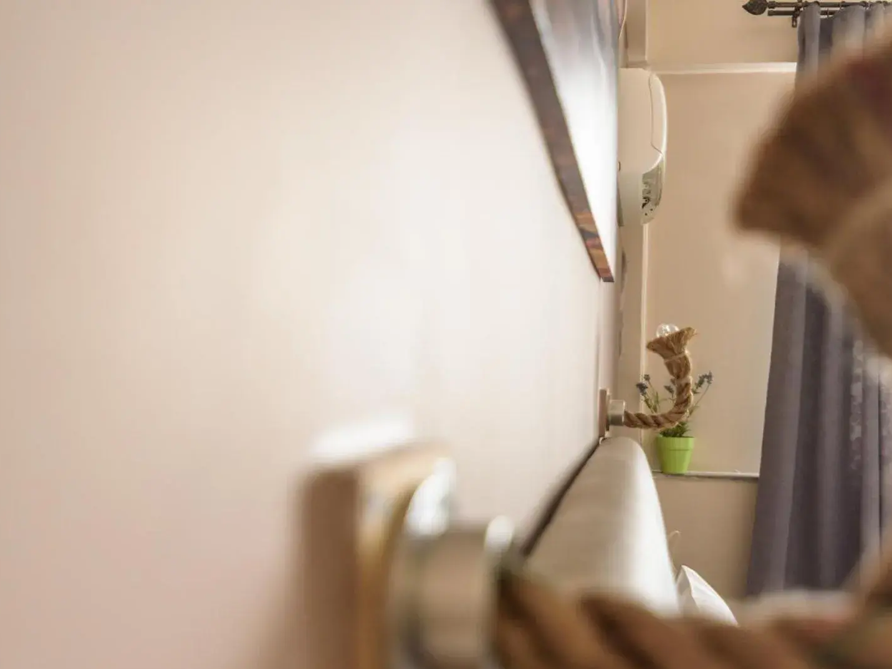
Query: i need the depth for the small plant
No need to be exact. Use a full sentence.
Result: The camera sees the small plant at a depth of 2.3 m.
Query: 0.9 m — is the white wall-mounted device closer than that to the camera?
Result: No.
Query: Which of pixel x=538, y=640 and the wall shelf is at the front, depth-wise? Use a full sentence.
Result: From the camera's viewpoint, the closer of pixel x=538, y=640 and the wall shelf is pixel x=538, y=640.
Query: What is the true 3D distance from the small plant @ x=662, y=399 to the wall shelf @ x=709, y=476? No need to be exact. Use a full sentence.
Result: From the small plant @ x=662, y=399 to the wall shelf @ x=709, y=476 it is 0.2 m.
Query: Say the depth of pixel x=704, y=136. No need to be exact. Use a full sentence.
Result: The distance between the camera and pixel x=704, y=136 comes out to 2.3 m.
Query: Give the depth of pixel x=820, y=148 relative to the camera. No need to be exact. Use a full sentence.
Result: Relative to the camera, pixel x=820, y=148 sits at a depth of 0.6 m.
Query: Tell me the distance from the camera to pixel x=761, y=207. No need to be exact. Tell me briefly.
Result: In camera coordinates, pixel x=761, y=207 has a depth of 0.6 m.
